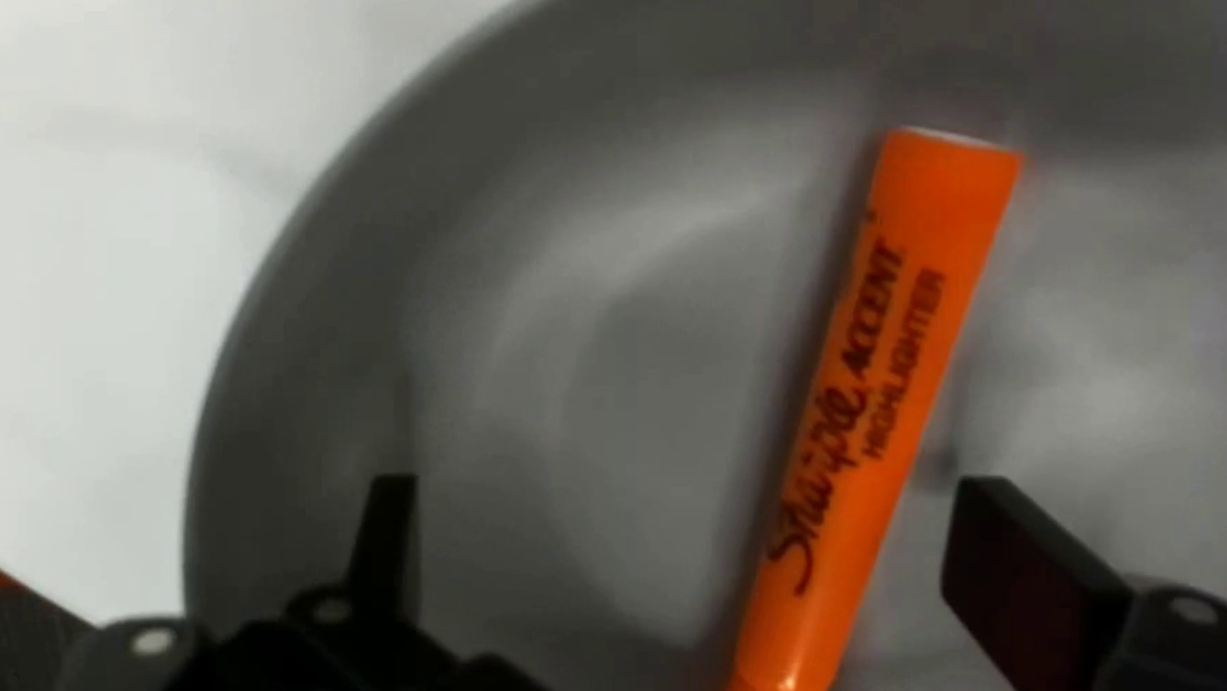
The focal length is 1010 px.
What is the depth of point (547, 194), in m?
0.14
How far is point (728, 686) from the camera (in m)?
0.18
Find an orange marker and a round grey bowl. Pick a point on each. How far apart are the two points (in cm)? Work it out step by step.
Orange marker: pixel (862, 431), depth: about 15.6 cm
Round grey bowl: pixel (496, 317), depth: about 15.8 cm
Difference across the image: about 5.9 cm
Depth difference = 15.8 - 15.6 = 0.2 cm
Straight-line distance = sqrt(difference across the image^2 + depth difference^2) = sqrt(5.9^2 + 0.2^2) = 5.9 cm
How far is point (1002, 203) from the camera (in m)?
0.14
